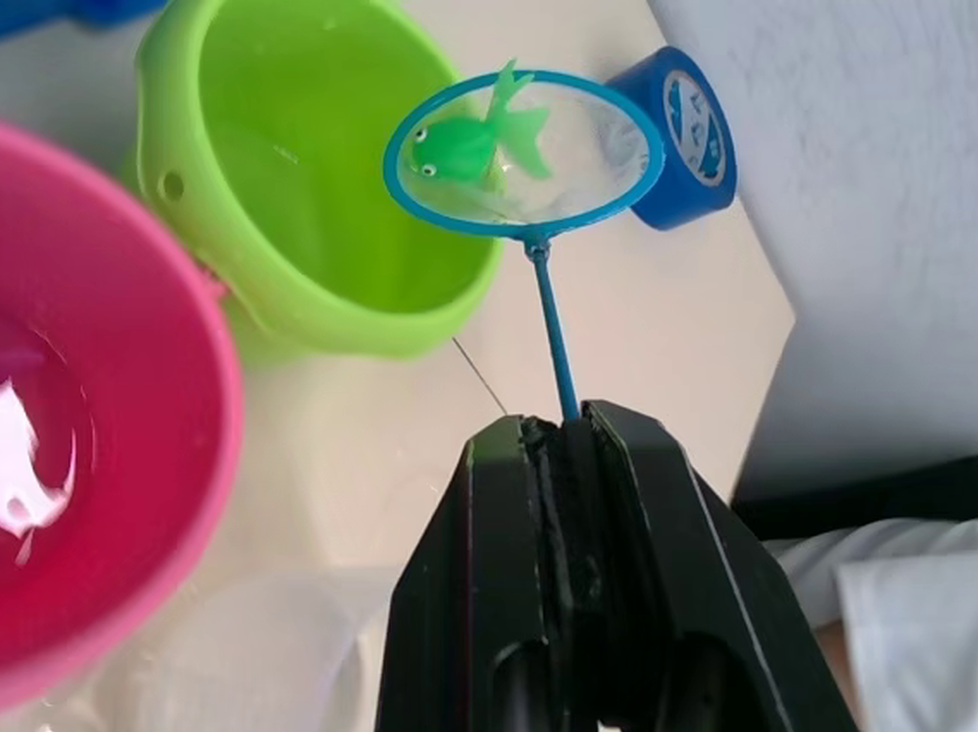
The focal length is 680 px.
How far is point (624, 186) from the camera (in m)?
0.20
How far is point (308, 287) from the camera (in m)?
0.18
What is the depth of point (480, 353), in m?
0.35
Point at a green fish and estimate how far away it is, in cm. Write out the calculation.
Location: (456, 146)
Edge pixels: (421, 127), (546, 118)
Apparent size = sqrt((546 - 421)^2 + (127 - 118)^2) = 125 px
Real size ≈ 3.9 cm
Distance from the camera = focal length * real size / apparent size = 680 * 3.9 / 125 = 21.2 cm
